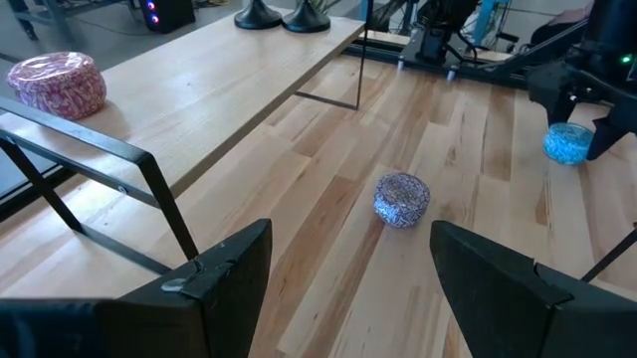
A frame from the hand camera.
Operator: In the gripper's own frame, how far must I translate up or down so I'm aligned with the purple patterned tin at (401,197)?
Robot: It's 0.085 metres down.
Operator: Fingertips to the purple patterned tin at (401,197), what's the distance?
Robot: About 0.266 metres straight-line.
